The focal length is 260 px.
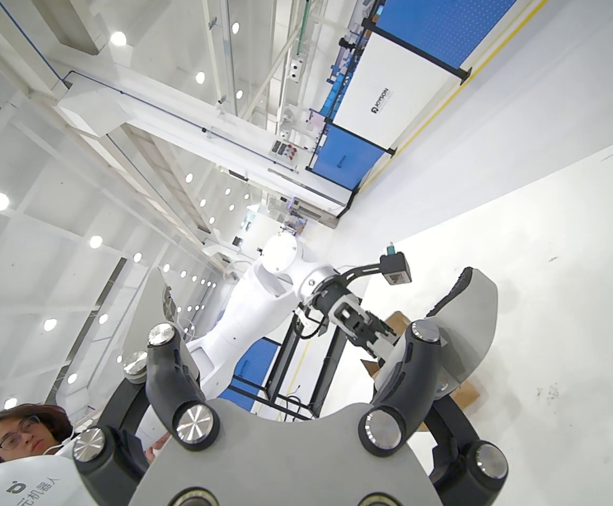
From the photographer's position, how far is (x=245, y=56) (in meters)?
5.43

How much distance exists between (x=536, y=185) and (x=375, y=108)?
10.527 ft

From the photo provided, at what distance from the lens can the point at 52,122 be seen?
312.9 cm

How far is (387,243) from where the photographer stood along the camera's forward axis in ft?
8.39

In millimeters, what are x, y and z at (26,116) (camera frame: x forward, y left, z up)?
(2835, 3563, 1743)

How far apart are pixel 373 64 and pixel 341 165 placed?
1.68m

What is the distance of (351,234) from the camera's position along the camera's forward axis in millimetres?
4099

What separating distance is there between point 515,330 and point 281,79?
22.562 ft

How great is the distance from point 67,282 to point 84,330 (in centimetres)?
126.8

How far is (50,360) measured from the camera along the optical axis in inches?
167.07

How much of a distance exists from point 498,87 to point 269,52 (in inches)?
211.51

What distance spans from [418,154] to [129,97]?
390.0 cm

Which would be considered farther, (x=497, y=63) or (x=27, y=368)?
(x=27, y=368)

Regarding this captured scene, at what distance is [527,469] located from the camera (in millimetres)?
244

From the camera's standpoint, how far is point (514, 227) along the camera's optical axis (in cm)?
40.5

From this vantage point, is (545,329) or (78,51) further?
(78,51)

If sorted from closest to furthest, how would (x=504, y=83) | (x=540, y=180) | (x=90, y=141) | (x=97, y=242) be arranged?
1. (x=540, y=180)
2. (x=504, y=83)
3. (x=90, y=141)
4. (x=97, y=242)

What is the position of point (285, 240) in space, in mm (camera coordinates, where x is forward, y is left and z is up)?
(438, 44, 19)

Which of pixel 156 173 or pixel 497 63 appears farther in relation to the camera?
pixel 156 173

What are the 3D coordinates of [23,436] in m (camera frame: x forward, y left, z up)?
(0.679, 0.894, -0.578)

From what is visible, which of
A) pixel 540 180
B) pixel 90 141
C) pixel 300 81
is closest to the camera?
pixel 540 180

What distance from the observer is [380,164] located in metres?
4.23

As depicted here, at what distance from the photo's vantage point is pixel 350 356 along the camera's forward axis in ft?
2.53
